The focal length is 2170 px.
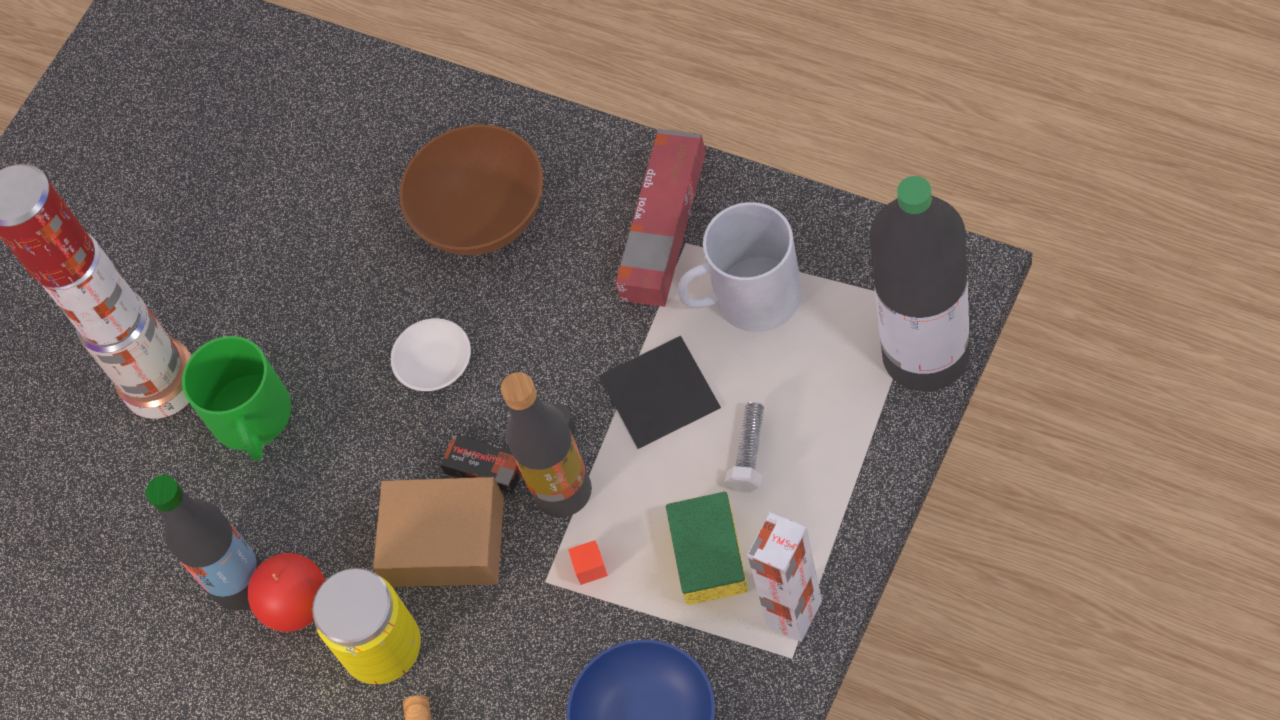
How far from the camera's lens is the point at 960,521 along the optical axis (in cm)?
288.5

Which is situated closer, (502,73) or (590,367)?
(590,367)

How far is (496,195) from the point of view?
2.348 meters

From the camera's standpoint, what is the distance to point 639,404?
86.81 inches

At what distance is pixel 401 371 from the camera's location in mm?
2254

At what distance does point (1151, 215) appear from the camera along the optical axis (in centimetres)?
305.4

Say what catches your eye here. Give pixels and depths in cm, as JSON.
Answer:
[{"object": "bottle", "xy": [544, 450], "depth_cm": 203.6}]

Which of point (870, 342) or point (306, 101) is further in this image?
point (306, 101)

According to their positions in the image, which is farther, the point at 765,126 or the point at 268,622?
the point at 765,126

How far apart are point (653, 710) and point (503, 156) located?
2.112ft

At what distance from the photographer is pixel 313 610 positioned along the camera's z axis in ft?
6.662

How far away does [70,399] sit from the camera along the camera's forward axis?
231.4 cm

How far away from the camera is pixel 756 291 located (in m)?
2.152

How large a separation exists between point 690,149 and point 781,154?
2.996 feet

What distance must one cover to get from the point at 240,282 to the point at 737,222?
556mm

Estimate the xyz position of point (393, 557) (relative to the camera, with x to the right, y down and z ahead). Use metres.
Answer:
(-0.241, 0.193, 2.115)

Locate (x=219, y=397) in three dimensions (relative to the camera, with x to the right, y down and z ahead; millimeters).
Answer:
(-443, 39, 2283)

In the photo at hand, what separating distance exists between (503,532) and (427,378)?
19.7 centimetres
